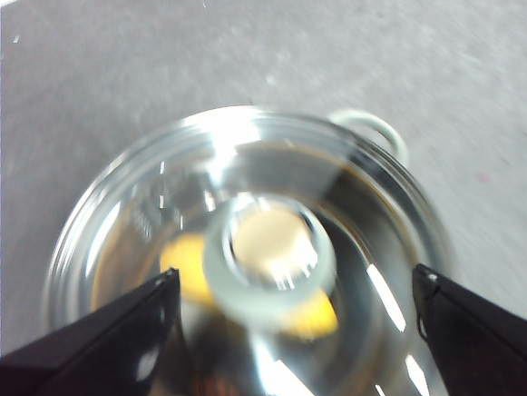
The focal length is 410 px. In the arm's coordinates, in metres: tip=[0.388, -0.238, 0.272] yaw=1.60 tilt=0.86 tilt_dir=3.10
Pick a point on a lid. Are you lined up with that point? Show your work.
Lid: pixel (295, 230)
Where the gripper would land if lowered straight down: (276, 364)
Gap right in the picture ≈ 0.003 m
Gap up in the picture ≈ 0.043 m
Picture right, in the arm's axes = (cos(yaw), sin(yaw)) = (cos(1.60), sin(1.60)) = (-0.029, 1.000)
Picture up, in the arm's axes = (-sin(yaw), cos(yaw)) = (-1.000, -0.029)
Move = gap right × picture right + gap up × picture up = 0.003 × (-0.029, 1.000) + 0.043 × (-1.000, -0.029) = (-0.043, 0.002) m
New position = tip + move = (0.388, -0.238) + (-0.043, 0.002) = (0.345, -0.236) m
Distance to move = √((-0.043)² + 0.002²) = 0.043 m
Lined up (within 0.02 m)? 0.043 ≥ 0.02, so no
